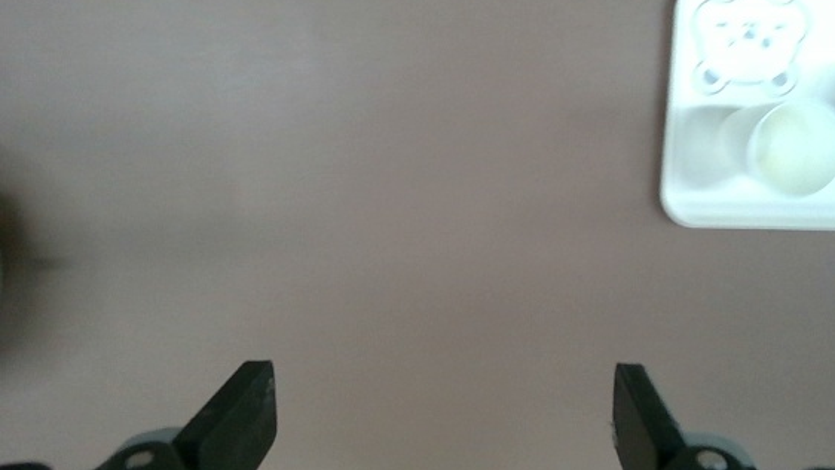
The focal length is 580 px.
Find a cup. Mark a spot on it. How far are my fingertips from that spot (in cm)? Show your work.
Where the fingertips would meet: pixel (444, 394), depth ~ 16.4 cm
Cup: pixel (791, 146), depth ~ 47.1 cm
Forward = object depth - fingertip depth = 47.1 - 16.4 = 30.7 cm
Right of the fingertips ~ 26.6 cm
Down from the fingertips ~ -8.7 cm
Straight-line distance = sqrt(forward**2 + right**2 + down**2) = sqrt(30.7**2 + 26.6**2 + (-8.7)**2) = 41.5 cm
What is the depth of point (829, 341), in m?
0.547
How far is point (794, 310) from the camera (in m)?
0.542
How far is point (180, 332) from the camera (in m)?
0.536
